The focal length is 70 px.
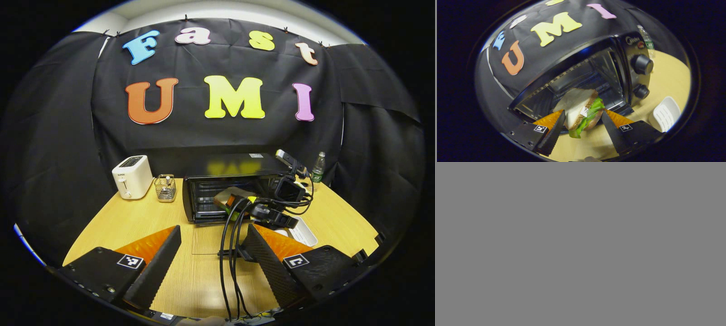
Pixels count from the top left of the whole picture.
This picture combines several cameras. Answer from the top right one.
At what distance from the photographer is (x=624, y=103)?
14.6 cm

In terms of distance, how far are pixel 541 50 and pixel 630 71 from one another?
58.1 cm

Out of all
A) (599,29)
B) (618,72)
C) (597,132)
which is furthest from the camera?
(599,29)

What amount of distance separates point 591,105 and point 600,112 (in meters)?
0.023

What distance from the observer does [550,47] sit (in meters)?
0.447

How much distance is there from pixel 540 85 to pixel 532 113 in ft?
0.443

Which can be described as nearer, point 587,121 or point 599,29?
point 587,121

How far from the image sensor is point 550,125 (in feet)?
0.263

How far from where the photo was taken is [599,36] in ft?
1.496

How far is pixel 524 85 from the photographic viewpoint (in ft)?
1.800

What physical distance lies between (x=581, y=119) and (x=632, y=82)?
4.72 inches

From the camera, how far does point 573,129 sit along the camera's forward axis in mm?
108

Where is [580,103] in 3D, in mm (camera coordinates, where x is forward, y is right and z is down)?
(136, -3, 48)

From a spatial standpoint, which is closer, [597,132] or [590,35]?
[597,132]

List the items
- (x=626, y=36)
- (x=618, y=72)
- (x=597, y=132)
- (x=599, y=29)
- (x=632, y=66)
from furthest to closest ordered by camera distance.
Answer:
(x=599, y=29), (x=597, y=132), (x=618, y=72), (x=632, y=66), (x=626, y=36)

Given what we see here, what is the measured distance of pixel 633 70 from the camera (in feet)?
0.303

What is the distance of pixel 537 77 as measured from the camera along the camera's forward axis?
8.5cm

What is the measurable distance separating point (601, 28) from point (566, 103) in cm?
63.0

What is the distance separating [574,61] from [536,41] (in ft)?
1.862

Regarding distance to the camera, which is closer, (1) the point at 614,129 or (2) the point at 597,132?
(1) the point at 614,129

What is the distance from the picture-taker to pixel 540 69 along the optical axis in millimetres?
515

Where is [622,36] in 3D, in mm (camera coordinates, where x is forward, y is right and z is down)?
(63, 51, -65)

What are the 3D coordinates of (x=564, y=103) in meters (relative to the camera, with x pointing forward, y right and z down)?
(0.164, -0.041, 0.057)
